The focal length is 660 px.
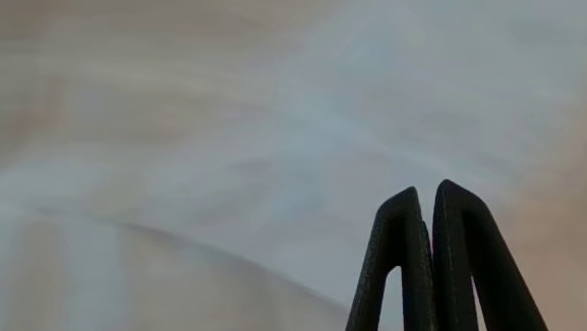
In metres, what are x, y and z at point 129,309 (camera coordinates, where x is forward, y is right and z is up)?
(0.190, -0.046, -0.041)

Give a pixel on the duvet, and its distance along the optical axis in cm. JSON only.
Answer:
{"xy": [74, 118], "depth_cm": 16.8}

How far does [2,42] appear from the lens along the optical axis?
15.2 cm

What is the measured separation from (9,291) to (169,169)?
0.183 ft

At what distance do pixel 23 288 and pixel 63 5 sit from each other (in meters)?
0.08

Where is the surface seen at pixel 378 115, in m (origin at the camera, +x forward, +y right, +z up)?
(0.159, 0.021, 0.012)

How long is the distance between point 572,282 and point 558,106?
6.5cm

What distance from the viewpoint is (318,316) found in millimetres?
200

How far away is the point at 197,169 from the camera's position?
175 millimetres

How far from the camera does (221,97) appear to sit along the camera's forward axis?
166mm

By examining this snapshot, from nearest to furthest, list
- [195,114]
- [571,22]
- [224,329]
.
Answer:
[571,22] → [195,114] → [224,329]

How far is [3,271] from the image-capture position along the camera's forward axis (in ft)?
0.60

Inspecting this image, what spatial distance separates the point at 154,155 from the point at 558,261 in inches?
4.62

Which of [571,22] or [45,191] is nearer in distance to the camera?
[571,22]

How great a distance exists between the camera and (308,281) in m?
0.18

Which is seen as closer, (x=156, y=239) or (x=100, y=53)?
(x=100, y=53)

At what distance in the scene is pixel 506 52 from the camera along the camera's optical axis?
0.15 m

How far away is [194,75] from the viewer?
6.42 inches
